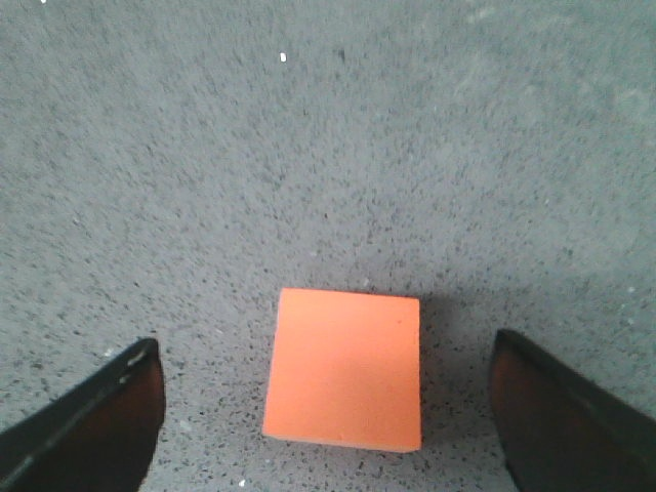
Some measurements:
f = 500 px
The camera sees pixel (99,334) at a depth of 27.5 cm.
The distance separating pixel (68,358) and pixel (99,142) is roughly 14.0 cm.
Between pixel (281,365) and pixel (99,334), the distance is 12.4 cm.
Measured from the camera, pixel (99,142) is 33.1 cm away.
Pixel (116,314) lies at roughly 28.1 cm from the camera.
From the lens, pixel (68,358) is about 27.0 cm away.
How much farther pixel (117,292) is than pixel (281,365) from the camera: 7.9 cm.
